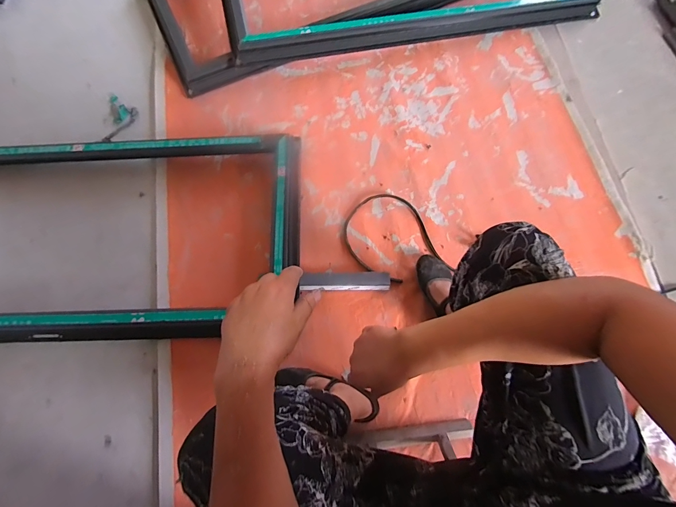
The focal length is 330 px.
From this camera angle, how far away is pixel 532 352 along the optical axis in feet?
1.108

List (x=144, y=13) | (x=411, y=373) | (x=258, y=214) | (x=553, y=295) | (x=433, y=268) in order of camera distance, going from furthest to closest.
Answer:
(x=144, y=13), (x=258, y=214), (x=433, y=268), (x=411, y=373), (x=553, y=295)

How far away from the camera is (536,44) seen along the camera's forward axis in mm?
1206

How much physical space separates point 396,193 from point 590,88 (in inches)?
32.17

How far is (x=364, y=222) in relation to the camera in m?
0.966

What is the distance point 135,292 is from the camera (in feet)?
2.948

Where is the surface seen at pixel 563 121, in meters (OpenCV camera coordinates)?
(0.740, -0.432, 1.089)

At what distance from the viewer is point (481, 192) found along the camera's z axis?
100.0cm

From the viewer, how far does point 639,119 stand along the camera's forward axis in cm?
110.1

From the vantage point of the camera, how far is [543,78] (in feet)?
3.726

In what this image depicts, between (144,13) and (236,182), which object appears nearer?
(236,182)

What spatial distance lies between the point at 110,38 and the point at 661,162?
1.905 meters

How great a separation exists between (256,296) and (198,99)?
3.417 feet

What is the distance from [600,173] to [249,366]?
3.912ft

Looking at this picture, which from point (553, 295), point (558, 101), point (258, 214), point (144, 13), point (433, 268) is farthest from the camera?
point (144, 13)

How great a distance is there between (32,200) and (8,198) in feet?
0.216

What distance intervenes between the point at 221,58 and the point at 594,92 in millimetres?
1267

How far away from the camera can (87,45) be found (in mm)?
1161

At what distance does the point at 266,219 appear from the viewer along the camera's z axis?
97.0 cm

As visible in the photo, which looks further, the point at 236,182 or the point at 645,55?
the point at 645,55

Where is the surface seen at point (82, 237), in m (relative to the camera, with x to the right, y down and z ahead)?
(-0.755, -0.048, 0.983)

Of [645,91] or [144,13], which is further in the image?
[144,13]

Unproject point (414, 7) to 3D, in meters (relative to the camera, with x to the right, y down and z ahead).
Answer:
(0.294, -0.944, 1.271)
